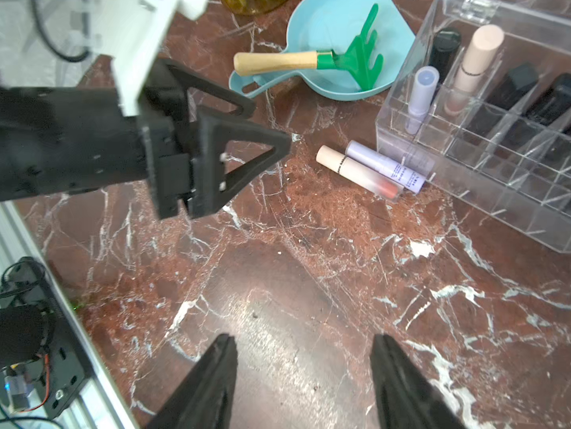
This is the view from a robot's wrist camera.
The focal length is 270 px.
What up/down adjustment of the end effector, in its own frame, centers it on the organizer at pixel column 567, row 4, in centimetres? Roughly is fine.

up: 12 cm

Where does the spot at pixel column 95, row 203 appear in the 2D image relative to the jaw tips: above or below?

above

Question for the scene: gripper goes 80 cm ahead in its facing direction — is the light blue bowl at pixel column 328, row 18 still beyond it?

nope

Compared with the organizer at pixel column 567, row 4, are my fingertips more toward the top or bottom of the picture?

bottom

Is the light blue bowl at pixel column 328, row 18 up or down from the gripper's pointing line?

up

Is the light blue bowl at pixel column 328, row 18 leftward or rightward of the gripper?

right

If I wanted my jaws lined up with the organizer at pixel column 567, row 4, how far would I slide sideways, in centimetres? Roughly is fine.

right: 26 cm

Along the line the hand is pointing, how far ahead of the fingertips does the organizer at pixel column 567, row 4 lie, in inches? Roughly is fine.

10 in

